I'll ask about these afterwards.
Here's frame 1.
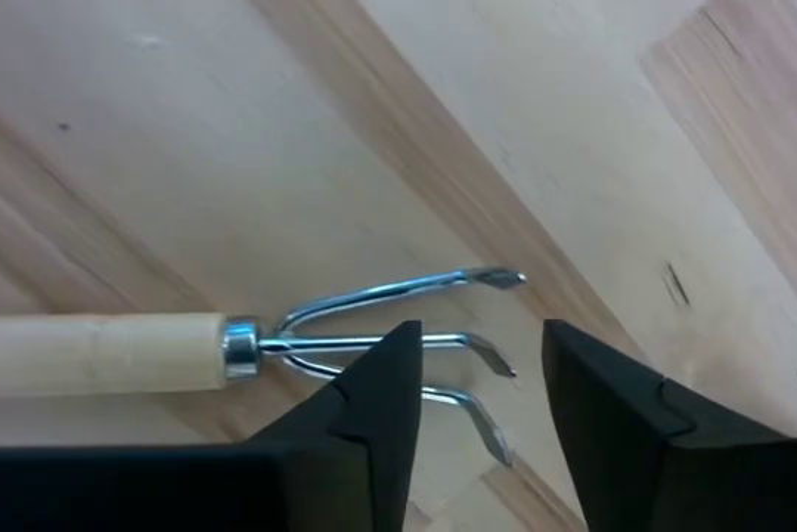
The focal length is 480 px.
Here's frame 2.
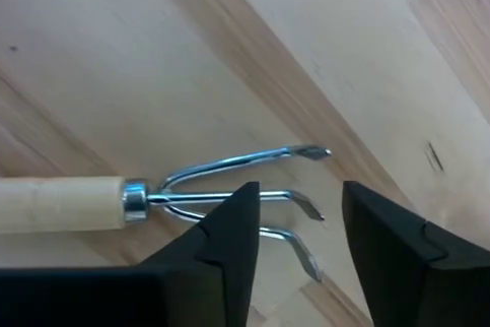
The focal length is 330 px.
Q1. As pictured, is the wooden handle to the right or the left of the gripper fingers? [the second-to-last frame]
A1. left

